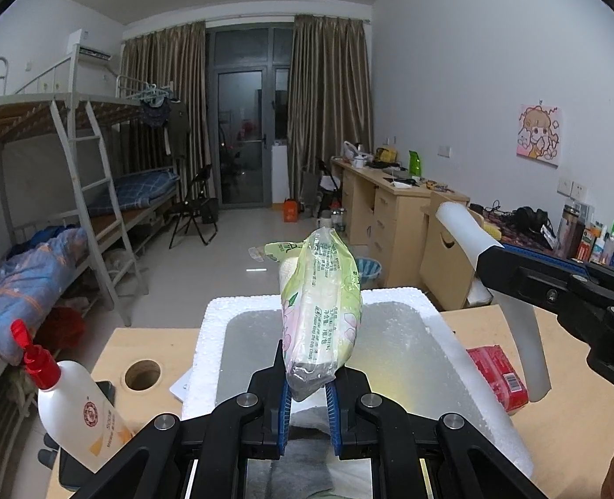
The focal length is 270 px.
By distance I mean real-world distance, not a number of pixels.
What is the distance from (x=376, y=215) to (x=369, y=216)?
2.021 feet

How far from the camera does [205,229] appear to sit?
9.526 ft

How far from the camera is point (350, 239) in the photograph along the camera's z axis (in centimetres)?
259.1

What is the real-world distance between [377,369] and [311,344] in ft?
0.518

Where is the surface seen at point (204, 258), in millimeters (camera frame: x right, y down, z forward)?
(-898, 65, 2260)

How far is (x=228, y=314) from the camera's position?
18.3cm

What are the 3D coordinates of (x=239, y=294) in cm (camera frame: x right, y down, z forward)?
(-46.1, 30.3, 178.5)

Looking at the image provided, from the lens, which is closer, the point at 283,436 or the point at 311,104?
the point at 283,436

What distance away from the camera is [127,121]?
274.9 cm

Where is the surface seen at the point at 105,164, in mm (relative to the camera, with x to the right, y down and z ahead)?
(-1294, -593, 1331)

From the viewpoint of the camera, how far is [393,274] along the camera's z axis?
1716 millimetres

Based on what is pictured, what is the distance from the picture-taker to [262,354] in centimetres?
19.9

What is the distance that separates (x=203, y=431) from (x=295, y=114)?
3508 mm

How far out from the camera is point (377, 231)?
1849 mm

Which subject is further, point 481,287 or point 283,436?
point 481,287

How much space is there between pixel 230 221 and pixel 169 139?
1266mm

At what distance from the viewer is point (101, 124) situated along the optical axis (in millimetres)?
2217

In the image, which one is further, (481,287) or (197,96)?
(197,96)

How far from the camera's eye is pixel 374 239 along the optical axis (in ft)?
6.272

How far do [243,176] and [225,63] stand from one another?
166.2 cm

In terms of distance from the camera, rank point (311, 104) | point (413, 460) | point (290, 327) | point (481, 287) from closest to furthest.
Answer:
1. point (413, 460)
2. point (290, 327)
3. point (481, 287)
4. point (311, 104)

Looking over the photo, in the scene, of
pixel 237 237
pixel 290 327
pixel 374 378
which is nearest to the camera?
pixel 290 327

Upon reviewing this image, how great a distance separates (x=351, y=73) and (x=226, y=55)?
1.649 metres
